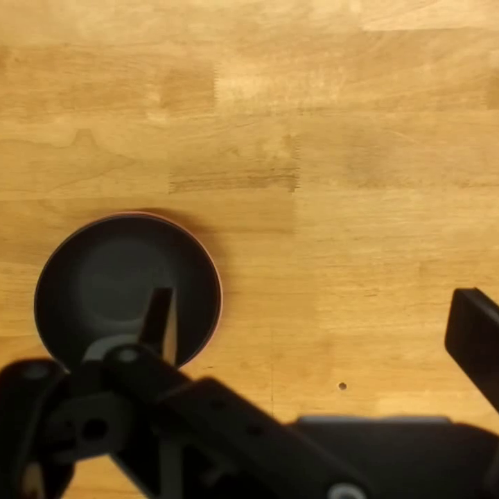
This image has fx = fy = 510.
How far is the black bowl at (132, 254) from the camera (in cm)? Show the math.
True size: about 18.8 cm
Edge pixels: (35, 293), (220, 286)
Apparent size = sqrt((220 - 35)^2 + (293 - 286)^2) = 185 px
Distance from the camera = focal length * true size / apparent size = 510 * 18.8 / 185 = 51.8 cm
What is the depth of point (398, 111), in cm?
50.7
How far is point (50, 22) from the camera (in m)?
0.500
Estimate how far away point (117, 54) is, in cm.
50.4
